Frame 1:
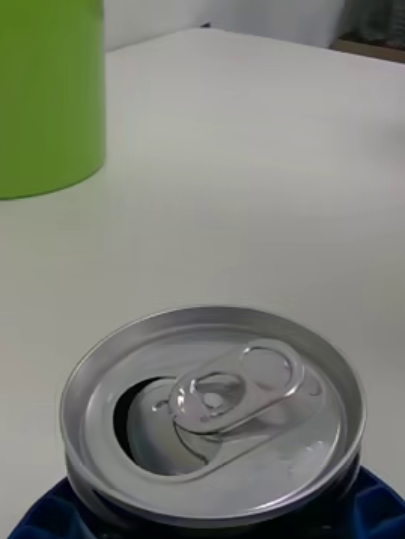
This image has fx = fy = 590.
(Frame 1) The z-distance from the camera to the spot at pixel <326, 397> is 120 mm.
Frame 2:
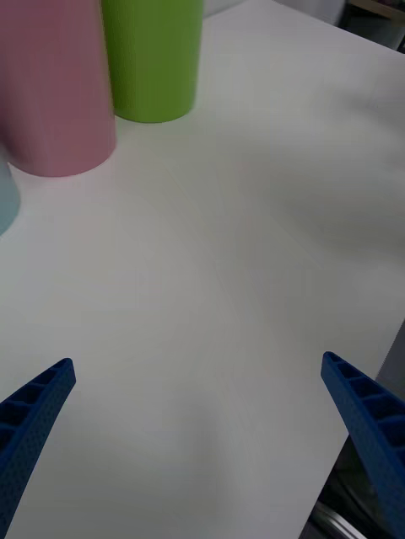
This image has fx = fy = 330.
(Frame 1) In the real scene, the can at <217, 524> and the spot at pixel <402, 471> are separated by 146 mm, point to point.
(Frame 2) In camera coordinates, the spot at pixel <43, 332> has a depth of 310 mm.
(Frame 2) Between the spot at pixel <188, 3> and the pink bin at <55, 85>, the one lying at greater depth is the spot at pixel <188, 3>.
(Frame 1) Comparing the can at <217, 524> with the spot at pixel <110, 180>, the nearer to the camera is the can at <217, 524>.
